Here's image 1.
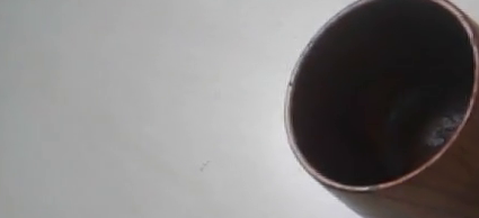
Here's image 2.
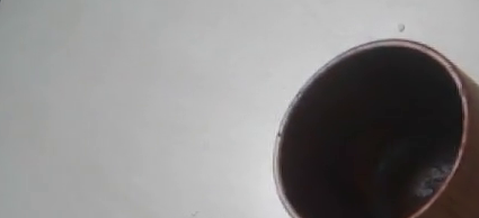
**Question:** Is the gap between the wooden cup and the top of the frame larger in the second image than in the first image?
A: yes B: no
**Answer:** A

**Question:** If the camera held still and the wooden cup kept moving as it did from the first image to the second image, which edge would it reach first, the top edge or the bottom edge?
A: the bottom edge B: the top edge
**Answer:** A

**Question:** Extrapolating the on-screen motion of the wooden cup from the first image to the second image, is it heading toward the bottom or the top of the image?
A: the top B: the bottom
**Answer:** B

